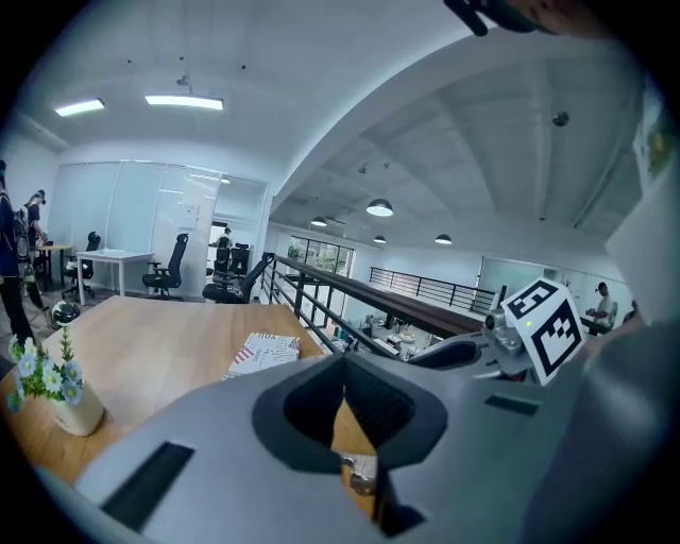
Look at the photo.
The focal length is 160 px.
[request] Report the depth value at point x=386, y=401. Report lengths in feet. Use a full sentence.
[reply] From the viewpoint of this photo, point x=386, y=401 is 0.2 ft away.
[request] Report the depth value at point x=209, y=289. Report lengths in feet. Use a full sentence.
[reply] From the viewpoint of this photo, point x=209, y=289 is 5.5 ft away.
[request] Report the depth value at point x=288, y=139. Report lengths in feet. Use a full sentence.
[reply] From the viewpoint of this photo, point x=288, y=139 is 8.6 ft away.
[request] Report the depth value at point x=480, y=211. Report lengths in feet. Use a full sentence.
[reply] From the viewpoint of this photo, point x=480, y=211 is 12.1 ft away.
